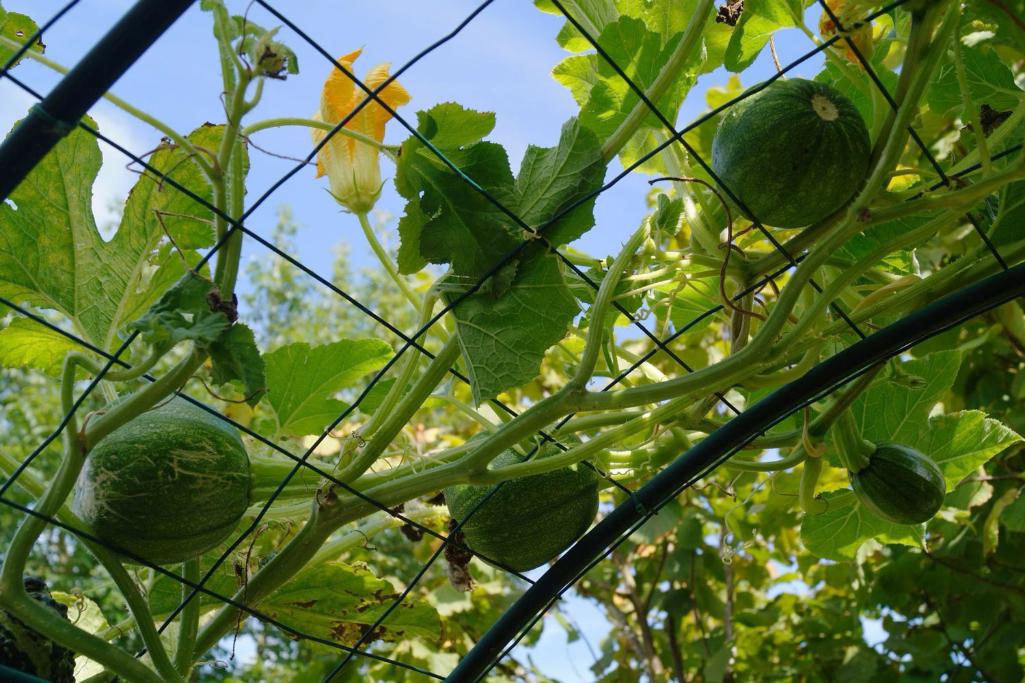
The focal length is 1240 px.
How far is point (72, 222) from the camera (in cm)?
101.4
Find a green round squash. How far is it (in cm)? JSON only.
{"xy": [166, 484], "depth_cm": 88.2}
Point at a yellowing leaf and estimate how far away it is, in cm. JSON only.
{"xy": [350, 605], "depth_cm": 113.5}
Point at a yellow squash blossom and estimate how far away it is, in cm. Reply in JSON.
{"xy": [344, 149], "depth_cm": 105.9}
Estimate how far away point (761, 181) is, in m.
0.923
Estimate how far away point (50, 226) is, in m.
1.009
